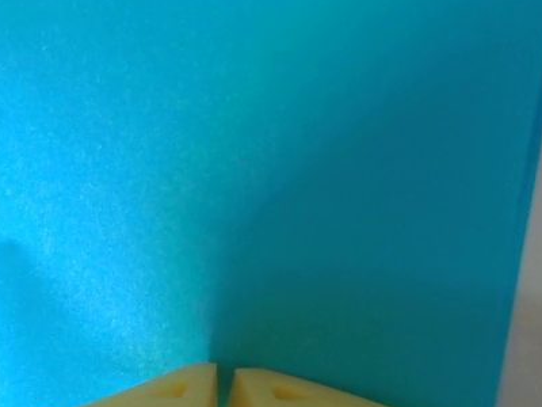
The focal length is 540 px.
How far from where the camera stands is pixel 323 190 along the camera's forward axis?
2.89 inches

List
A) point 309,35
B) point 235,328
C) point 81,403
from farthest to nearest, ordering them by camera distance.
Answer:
point 81,403 > point 235,328 > point 309,35

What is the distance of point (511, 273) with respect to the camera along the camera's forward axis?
67 mm

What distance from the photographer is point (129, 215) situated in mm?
89

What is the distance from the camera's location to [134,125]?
82 mm

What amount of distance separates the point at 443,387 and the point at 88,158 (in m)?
0.07

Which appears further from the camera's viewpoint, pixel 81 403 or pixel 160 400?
pixel 81 403

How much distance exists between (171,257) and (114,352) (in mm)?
28

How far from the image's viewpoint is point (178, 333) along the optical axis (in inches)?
3.67

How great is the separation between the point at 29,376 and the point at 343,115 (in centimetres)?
9.4

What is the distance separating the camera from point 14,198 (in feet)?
0.32

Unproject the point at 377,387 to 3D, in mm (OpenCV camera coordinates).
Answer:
(16, 27, 81)

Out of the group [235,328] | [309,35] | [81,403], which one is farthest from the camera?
[81,403]

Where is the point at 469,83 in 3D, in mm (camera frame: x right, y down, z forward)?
(22, -14, 61)

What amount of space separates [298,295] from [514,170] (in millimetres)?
35

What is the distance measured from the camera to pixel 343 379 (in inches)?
3.26

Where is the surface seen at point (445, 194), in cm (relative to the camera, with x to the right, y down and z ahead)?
(2.1, -0.1, 6.7)

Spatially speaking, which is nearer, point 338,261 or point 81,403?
point 338,261

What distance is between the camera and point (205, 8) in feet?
0.23

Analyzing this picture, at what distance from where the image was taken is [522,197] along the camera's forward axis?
6.4 centimetres

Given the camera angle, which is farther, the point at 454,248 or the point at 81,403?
the point at 81,403

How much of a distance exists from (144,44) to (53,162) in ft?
0.10
